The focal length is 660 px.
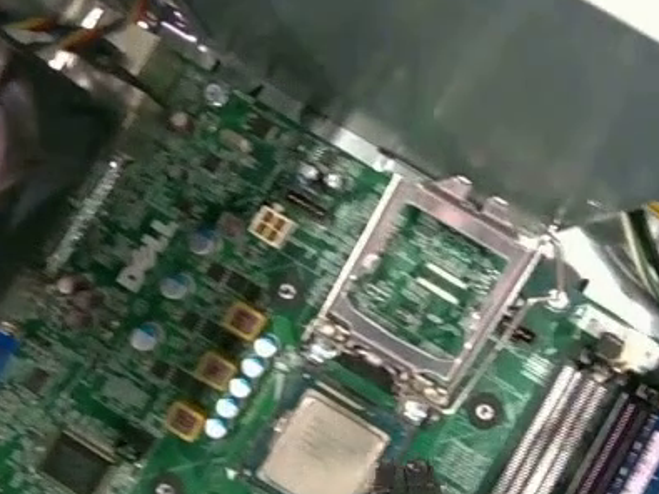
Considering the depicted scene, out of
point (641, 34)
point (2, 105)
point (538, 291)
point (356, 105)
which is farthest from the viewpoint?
point (538, 291)

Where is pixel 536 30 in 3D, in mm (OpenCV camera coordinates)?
(30, -31, 93)

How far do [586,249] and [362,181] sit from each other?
8.1 centimetres

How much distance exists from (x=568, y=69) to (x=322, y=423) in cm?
14.6

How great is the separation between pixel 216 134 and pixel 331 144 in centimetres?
3.9

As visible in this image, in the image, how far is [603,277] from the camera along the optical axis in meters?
0.223

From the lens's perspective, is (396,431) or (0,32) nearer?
(0,32)

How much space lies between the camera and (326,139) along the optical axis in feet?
0.752

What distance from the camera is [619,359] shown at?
19.4cm

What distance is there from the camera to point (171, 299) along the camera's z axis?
0.731 feet

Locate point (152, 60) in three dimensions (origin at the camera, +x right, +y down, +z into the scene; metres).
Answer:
(-0.055, -0.058, 0.207)

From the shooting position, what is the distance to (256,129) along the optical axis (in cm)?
22.4

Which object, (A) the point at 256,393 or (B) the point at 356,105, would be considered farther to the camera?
(A) the point at 256,393

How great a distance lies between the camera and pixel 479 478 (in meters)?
0.211

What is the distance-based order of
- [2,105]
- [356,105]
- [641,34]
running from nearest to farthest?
[641,34] → [2,105] → [356,105]

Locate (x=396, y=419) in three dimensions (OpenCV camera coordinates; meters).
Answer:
(0.022, 0.055, 0.212)

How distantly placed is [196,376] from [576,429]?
12.5 cm

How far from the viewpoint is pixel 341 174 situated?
22.2 centimetres

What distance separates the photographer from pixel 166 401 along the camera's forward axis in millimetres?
220

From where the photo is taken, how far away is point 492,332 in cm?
21.4

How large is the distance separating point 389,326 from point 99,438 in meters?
0.102

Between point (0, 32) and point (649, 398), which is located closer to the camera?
point (0, 32)

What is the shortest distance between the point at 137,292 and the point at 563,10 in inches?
6.88
